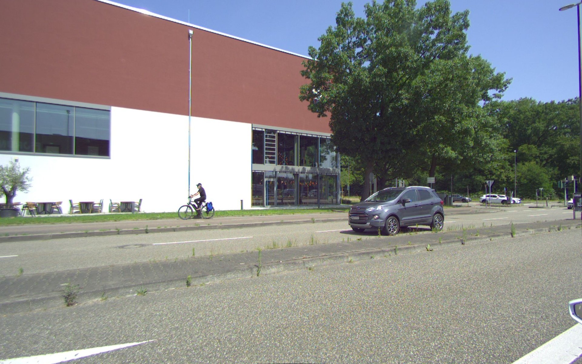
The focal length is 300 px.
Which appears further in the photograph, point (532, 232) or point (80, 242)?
point (532, 232)

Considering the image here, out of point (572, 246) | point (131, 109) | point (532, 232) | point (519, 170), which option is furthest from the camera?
point (519, 170)

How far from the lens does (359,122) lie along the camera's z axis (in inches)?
850

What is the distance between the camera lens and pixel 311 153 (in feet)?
114

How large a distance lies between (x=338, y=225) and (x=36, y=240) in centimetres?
1052

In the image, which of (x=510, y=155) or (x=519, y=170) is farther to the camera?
(x=510, y=155)

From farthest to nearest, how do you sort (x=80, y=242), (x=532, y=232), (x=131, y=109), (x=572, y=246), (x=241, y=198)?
1. (x=241, y=198)
2. (x=131, y=109)
3. (x=532, y=232)
4. (x=80, y=242)
5. (x=572, y=246)

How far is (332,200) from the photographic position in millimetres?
31852

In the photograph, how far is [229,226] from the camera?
43.5 ft

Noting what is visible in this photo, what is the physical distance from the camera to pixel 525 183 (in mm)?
64719

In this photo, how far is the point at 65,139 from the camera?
31101mm

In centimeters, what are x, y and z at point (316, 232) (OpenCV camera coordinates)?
(82, 161, 1032)

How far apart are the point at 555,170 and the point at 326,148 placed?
2240 inches

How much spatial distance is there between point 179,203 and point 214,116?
7448 mm

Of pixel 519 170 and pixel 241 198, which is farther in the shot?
pixel 519 170

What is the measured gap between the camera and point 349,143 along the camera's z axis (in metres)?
23.4

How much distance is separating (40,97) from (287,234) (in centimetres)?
1958

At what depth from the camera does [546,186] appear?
63621 mm

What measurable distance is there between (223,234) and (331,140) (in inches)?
653

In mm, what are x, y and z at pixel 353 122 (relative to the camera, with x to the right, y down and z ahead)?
(4404, -4314, 21785)

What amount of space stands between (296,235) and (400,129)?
15.4 m

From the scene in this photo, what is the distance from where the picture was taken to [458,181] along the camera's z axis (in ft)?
238

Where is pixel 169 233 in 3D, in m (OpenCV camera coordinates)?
(-4.64, 1.76, 11.19)
